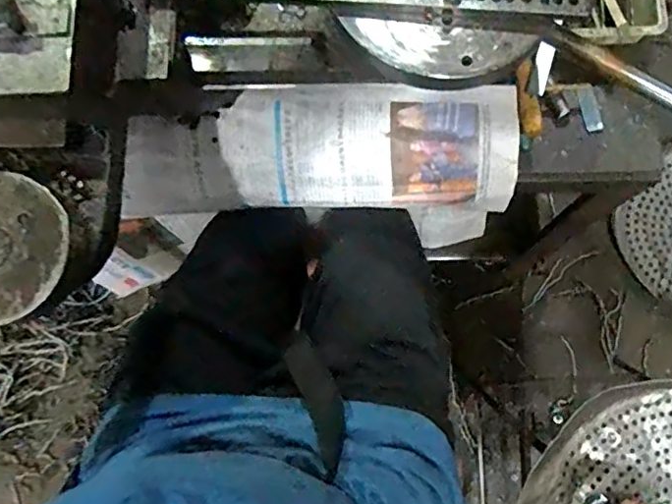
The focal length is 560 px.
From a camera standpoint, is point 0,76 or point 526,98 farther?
point 526,98

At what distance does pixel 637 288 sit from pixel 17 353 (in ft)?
4.414

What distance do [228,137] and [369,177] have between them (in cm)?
13.7

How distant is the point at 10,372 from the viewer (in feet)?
4.192

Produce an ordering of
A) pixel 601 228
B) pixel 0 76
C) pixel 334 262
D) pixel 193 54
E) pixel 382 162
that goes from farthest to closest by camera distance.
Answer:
pixel 601 228 → pixel 334 262 → pixel 382 162 → pixel 193 54 → pixel 0 76

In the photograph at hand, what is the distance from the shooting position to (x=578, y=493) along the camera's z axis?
1.737ft

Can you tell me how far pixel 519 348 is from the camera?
120.6cm

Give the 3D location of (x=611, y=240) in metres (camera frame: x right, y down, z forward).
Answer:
(0.631, -0.027, 1.205)

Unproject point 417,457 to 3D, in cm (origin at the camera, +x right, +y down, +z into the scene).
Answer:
(7.2, 18.1, 48.9)

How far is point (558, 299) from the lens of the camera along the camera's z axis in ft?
3.912

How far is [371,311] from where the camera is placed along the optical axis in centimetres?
56.5

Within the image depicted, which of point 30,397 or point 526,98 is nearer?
point 526,98

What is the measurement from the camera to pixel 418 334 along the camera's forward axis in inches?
21.69

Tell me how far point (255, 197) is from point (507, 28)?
0.287 meters

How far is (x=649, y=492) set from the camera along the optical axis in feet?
1.712

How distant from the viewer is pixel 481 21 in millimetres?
418

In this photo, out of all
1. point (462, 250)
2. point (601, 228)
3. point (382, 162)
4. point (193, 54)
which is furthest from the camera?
point (601, 228)

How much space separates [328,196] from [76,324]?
37.31 inches

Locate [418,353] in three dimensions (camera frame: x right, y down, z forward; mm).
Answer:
(82, 99, 544)

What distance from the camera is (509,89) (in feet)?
1.677

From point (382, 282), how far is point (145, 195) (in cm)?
25.1

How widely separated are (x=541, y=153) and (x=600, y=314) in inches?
30.15

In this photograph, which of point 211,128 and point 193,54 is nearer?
point 193,54
